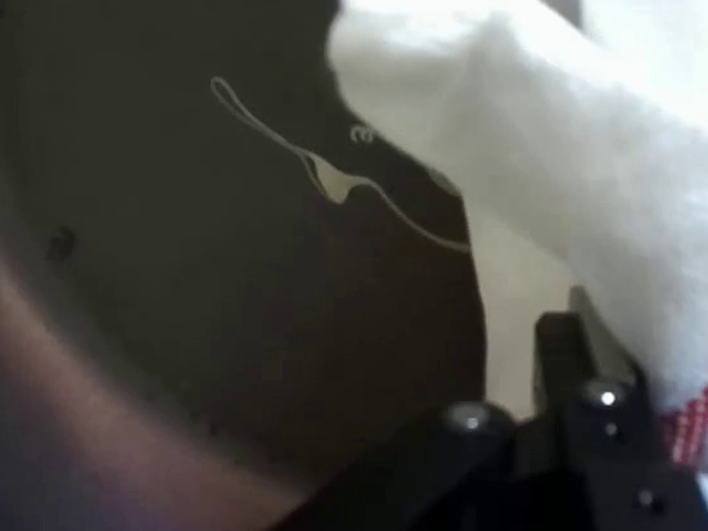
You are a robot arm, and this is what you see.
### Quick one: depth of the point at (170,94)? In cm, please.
Approx. 22.2 cm

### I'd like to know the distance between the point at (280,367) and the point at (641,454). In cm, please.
Approx. 15.2 cm

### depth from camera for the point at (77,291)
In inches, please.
Approx. 9.9 in

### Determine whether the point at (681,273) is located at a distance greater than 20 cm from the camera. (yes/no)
No

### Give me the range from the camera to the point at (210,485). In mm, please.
Approx. 266 mm

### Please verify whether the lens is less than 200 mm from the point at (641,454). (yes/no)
Yes

